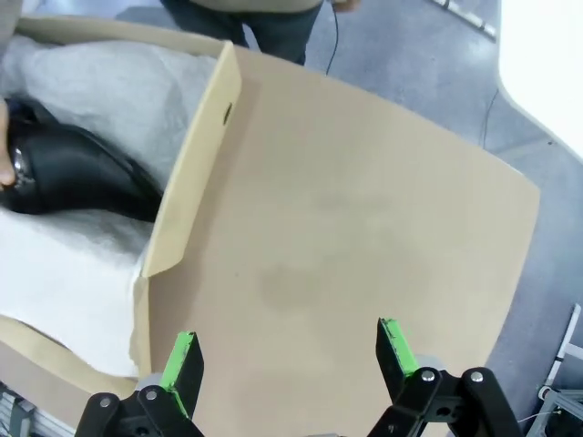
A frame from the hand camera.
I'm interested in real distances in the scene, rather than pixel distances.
The vector from the spot at pixel (254, 210) to the spot at pixel (97, 129) has a length of 19.4 centimetres.
When the spot at pixel (549, 173) and the spot at pixel (428, 180) are compared by distance to the camera, the closer is the spot at pixel (428, 180).
From the viewpoint of this photo, the spot at pixel (107, 141) is 29.6 centimetres away.
Of the spot at pixel (254, 210) and the spot at pixel (97, 129), the one farther from the camera is the spot at pixel (254, 210).
